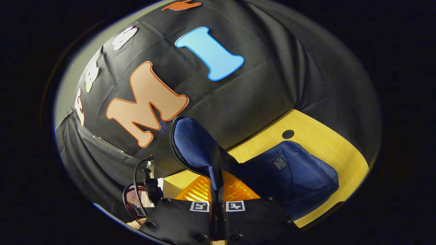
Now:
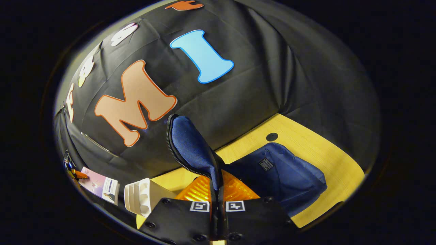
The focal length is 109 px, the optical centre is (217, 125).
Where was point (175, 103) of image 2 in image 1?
[187, 103]
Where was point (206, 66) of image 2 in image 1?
[216, 63]
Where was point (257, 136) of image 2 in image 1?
[273, 133]
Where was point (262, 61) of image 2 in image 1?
[272, 55]
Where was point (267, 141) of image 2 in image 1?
[283, 138]
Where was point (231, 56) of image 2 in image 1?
[240, 51]
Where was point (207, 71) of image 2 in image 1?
[218, 68]
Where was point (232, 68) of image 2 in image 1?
[242, 63]
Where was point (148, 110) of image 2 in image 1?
[160, 111]
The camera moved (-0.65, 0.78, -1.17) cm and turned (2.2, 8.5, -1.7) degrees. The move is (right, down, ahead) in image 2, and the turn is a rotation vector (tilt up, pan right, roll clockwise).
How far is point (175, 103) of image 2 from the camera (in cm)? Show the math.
Match in image 1: (187, 103)
Lens distortion: too large to triangulate
Depth: about 37.1 cm
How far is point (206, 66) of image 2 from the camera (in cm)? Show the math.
Match in image 1: (216, 63)
Lens distortion: too large to triangulate
Depth: about 34.1 cm
